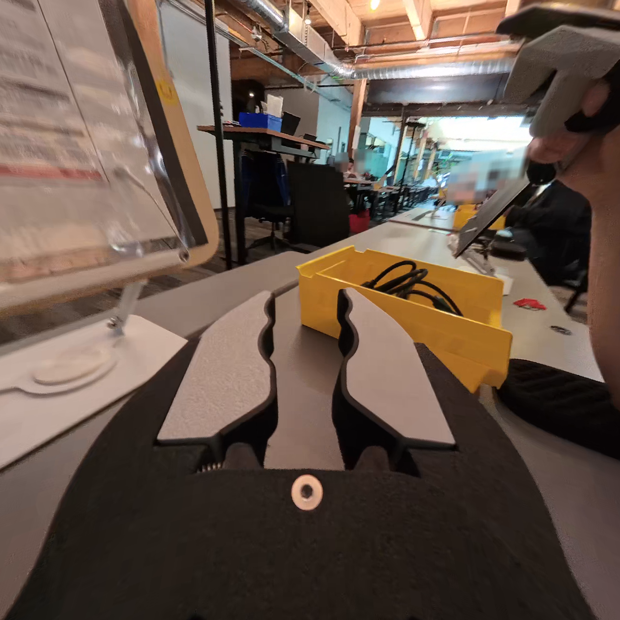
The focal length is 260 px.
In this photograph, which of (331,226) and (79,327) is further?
(331,226)

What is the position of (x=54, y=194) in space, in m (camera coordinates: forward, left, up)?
(0.204, 0.201, 0.090)

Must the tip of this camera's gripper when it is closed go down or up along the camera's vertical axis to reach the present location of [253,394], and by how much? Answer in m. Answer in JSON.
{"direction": "down", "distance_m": 0.032}

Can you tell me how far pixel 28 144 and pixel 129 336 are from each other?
0.783 ft

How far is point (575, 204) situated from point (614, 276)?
186.7cm

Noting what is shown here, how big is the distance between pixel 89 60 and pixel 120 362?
11.71 inches

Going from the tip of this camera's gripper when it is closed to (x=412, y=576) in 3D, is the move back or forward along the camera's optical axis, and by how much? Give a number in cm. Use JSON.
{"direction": "back", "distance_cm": 10.4}

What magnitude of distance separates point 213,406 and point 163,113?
0.345 meters

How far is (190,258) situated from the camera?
11.90 inches

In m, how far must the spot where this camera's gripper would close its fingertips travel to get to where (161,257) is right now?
0.186

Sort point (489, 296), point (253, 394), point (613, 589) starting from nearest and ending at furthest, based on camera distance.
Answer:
point (253, 394) → point (613, 589) → point (489, 296)

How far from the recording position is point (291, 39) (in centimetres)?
390.2

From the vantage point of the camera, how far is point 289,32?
12.130 ft

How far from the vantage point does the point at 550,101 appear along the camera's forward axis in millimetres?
191

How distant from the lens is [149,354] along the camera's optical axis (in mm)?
338

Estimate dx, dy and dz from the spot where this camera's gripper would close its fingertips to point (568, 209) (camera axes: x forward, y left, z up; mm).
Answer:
(1385, -1521, 581)

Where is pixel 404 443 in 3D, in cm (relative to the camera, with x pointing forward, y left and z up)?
(6.2, -2.3, -3.2)

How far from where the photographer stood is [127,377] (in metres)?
0.299

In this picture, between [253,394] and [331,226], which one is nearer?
[253,394]

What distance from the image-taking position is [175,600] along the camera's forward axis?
38mm

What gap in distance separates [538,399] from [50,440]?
1.656 feet

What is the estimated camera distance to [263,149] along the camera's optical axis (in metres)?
2.277

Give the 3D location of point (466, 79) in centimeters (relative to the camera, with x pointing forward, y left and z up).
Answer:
(479.7, -287.9, 424.3)

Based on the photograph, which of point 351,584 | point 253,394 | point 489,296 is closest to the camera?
point 351,584

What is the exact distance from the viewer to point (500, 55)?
13.598 ft

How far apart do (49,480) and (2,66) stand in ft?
1.003
